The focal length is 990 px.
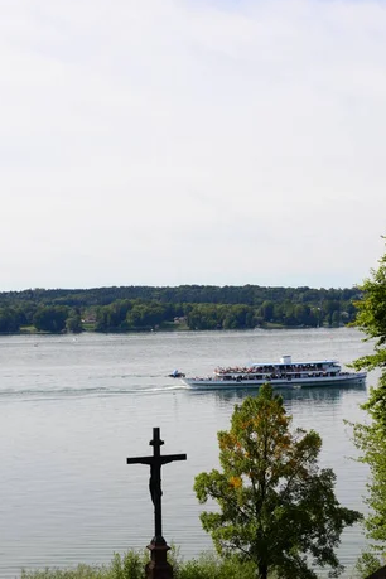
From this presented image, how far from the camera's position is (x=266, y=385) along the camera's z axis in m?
37.3

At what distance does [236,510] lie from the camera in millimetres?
34700

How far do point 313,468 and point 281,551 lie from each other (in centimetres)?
326

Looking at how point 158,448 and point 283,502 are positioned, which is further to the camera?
point 283,502

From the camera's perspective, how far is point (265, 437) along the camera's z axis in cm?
3550

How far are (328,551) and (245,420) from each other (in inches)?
209

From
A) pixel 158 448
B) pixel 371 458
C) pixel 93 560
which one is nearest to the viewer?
pixel 158 448

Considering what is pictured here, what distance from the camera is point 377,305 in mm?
23173

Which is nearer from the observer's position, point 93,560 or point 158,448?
point 158,448

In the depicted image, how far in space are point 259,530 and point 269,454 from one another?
2.73 m

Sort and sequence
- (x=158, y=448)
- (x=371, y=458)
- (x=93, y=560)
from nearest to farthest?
1. (x=158, y=448)
2. (x=371, y=458)
3. (x=93, y=560)

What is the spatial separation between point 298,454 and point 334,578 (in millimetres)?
5840

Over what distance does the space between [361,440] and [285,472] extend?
2.88 metres

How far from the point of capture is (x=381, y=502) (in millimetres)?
33482

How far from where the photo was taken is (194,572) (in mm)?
32008

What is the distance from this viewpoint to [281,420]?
117 ft

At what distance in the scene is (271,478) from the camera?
115 feet

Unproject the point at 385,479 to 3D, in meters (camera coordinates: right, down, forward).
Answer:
(6.03, 5.97, 31.09)

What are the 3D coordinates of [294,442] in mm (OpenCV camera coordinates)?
(3705, 5572, 36192)

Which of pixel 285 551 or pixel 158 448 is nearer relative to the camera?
pixel 158 448

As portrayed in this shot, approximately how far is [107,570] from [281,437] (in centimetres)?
1007

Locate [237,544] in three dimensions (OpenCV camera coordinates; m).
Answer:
(1.55, 8.83, 34.28)

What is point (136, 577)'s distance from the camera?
31.7 metres
